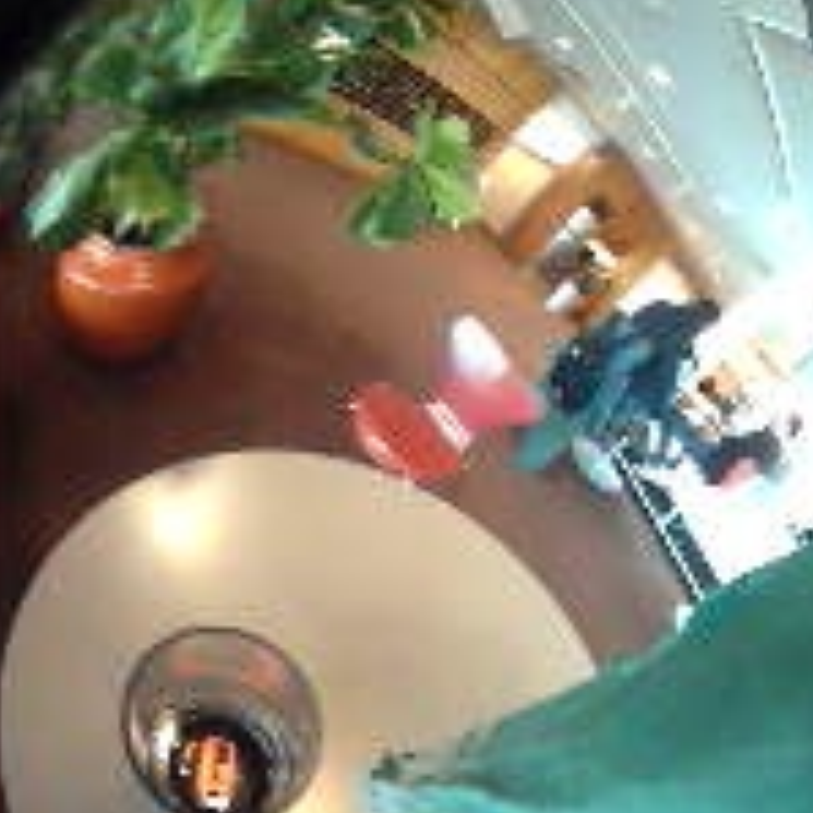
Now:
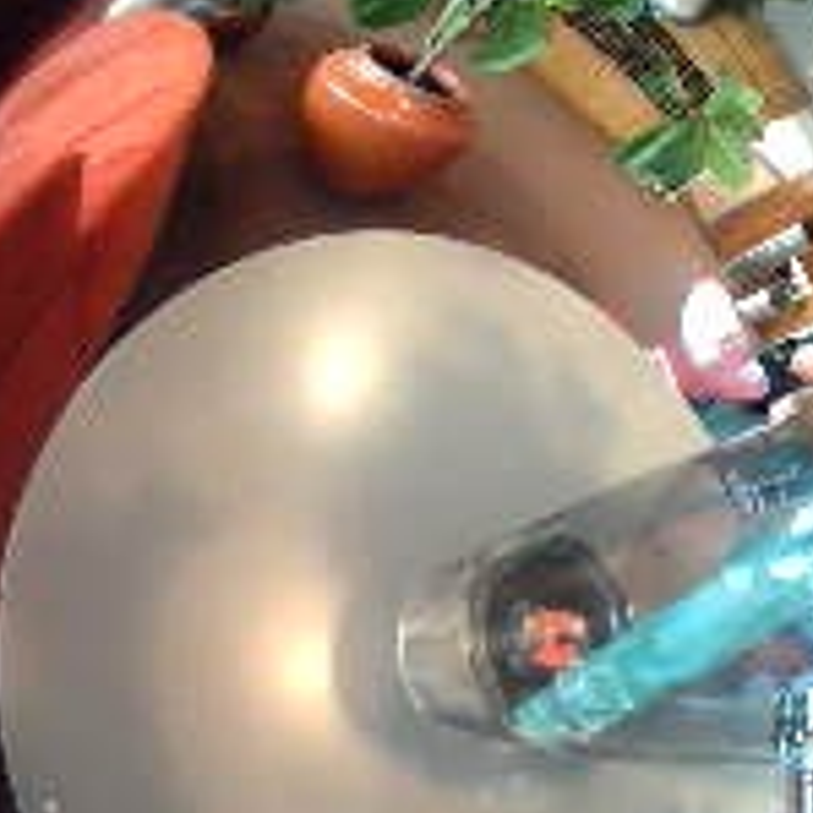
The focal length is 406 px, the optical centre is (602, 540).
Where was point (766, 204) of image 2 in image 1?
[548, 199]
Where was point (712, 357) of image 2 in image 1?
[489, 392]
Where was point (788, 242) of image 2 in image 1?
[580, 227]
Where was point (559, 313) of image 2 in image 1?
[255, 485]
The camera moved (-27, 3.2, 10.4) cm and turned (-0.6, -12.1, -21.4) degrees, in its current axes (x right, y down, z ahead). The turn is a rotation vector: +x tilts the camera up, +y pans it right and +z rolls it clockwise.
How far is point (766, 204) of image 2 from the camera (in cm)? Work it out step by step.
In image 1: (548, 199)
Lens distortion: too large to triangulate
Estimated depth ~ 461.1 cm
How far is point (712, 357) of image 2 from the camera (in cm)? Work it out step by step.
In image 1: (489, 392)
Lens distortion: too large to triangulate
Estimated depth ~ 132.4 cm
